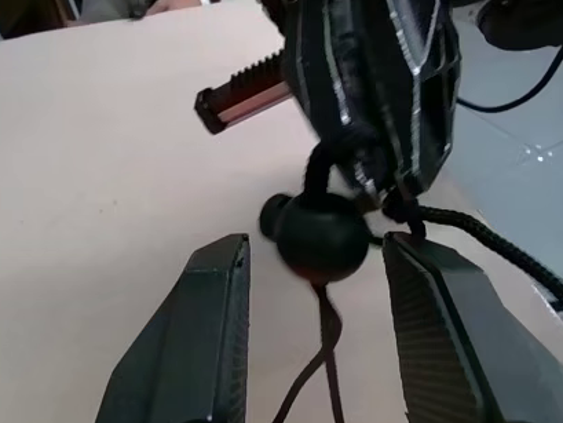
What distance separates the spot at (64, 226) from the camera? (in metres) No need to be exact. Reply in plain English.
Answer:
The distance from the camera to the spot at (64, 226) is 0.36 metres.
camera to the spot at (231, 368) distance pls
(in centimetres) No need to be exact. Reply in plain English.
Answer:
Relative to the camera, the spot at (231, 368) sits at a depth of 7 centimetres.
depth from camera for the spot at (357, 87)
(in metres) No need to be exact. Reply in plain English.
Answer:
The spot at (357, 87) is at a depth of 0.10 metres.
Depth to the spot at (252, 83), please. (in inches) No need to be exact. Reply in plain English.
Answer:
Along the camera's viewing axis, the spot at (252, 83) is 8 inches out.
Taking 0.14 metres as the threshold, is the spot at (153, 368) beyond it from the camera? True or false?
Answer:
False.
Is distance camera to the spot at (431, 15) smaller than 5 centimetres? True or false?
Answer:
False.
